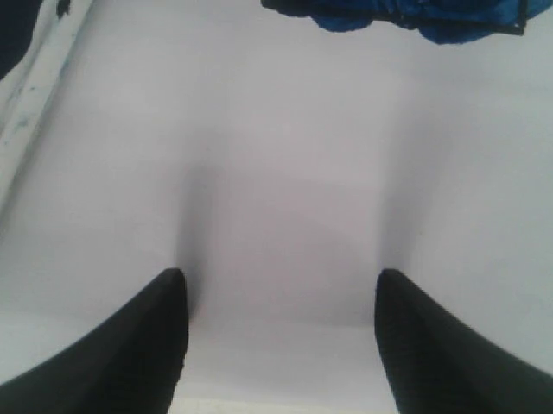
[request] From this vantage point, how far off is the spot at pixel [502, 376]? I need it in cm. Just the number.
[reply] 6.9
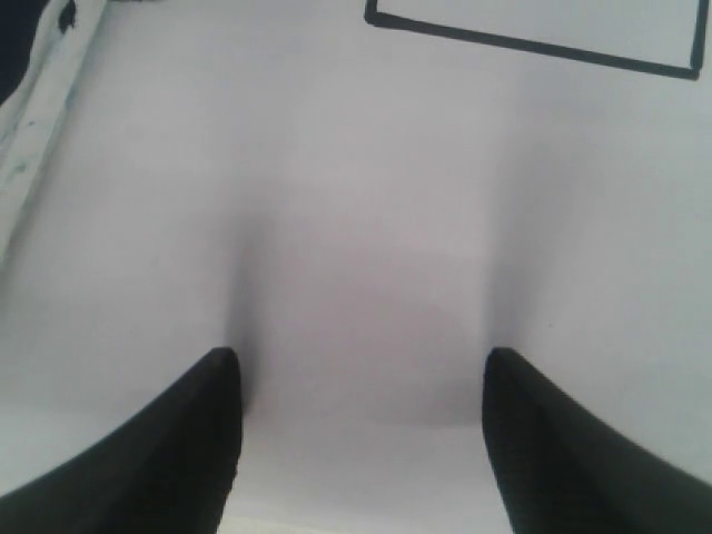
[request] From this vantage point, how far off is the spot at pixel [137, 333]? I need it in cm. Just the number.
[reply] 13.1
